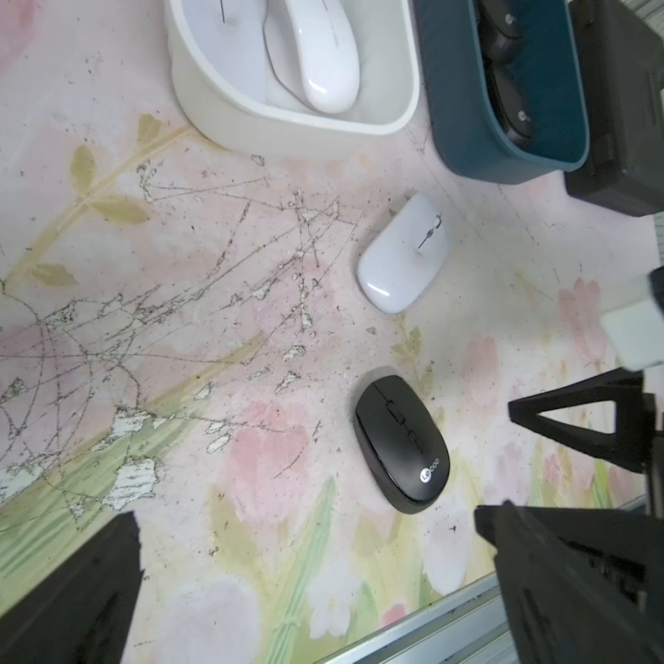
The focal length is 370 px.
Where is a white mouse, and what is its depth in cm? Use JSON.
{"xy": [403, 259], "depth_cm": 28.7}
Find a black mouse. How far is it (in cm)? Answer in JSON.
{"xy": [403, 446], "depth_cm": 26.6}
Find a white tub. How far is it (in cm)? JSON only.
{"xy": [255, 128], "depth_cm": 21.2}
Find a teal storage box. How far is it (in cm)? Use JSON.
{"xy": [480, 155], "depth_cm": 32.5}
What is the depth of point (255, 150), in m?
0.25
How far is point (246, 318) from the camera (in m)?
0.25
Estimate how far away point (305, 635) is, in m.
0.24
